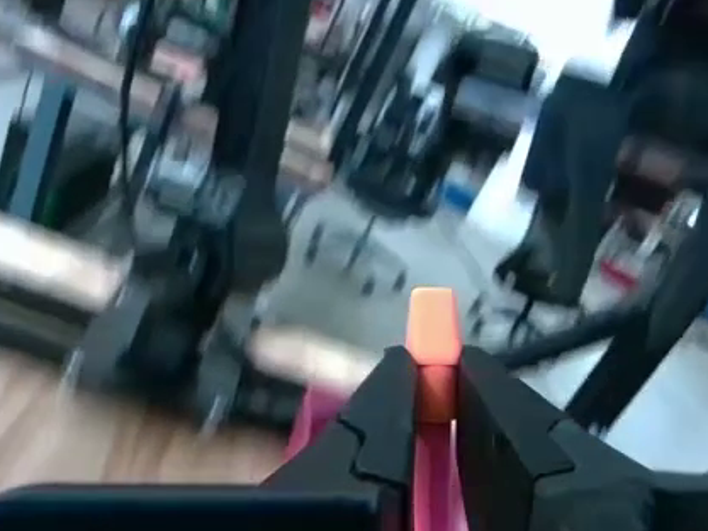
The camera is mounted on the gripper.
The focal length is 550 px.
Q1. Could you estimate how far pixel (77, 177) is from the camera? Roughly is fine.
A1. 71 inches

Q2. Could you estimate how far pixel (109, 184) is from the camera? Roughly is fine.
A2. 91 inches

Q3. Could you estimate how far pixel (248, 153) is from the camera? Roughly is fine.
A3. 16 inches

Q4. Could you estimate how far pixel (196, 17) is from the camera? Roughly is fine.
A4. 55 inches

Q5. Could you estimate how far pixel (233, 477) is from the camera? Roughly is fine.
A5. 16 inches

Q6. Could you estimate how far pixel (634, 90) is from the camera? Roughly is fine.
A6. 9 inches

